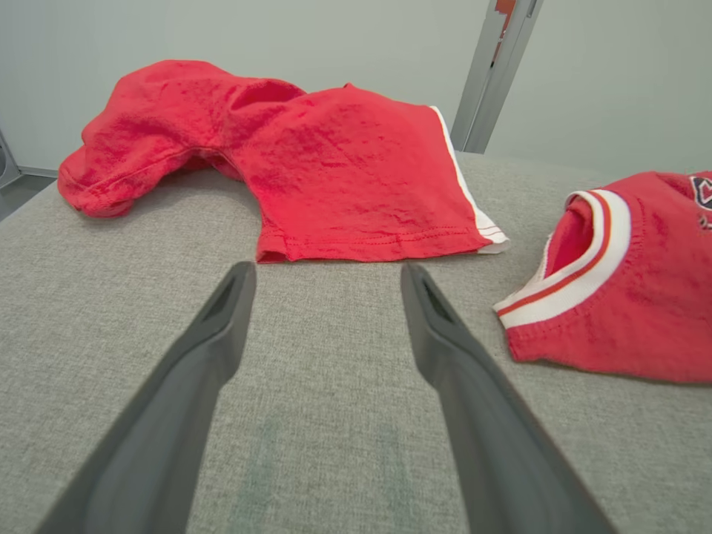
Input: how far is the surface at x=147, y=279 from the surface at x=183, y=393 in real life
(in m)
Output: roughly 0.151 m
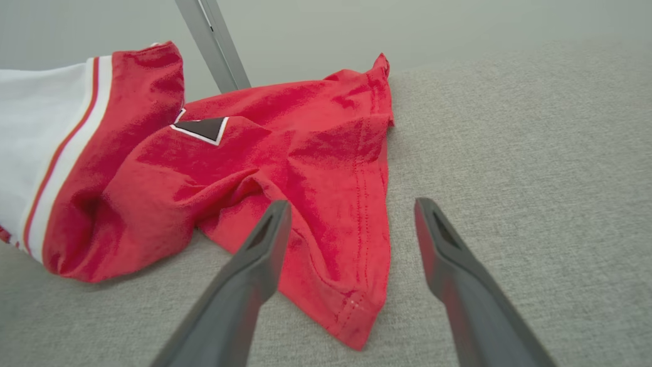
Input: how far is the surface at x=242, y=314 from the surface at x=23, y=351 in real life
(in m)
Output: roughly 0.208 m
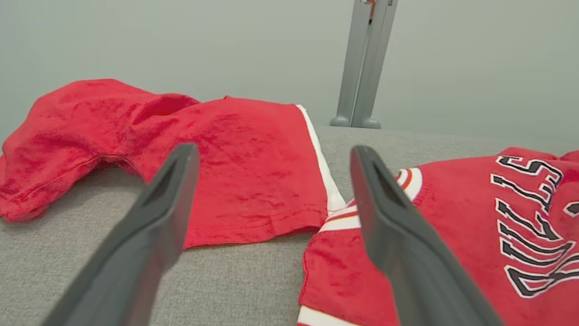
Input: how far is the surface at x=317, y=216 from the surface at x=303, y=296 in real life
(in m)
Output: roughly 0.073 m
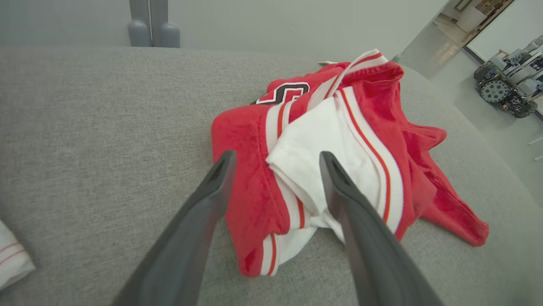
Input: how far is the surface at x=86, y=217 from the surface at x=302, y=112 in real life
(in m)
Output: roughly 0.155 m
